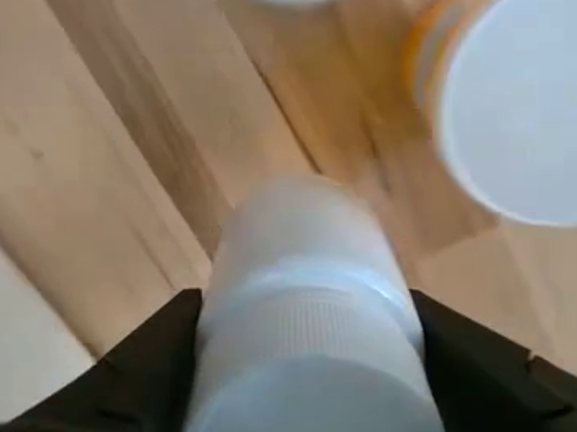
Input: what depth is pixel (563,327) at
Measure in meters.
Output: Its depth is about 0.187 m.
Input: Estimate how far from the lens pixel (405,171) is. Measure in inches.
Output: Somewhere near 6.6 in.
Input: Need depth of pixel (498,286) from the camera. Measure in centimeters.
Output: I'd say 18.2 cm.
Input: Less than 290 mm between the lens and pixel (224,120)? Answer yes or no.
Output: Yes
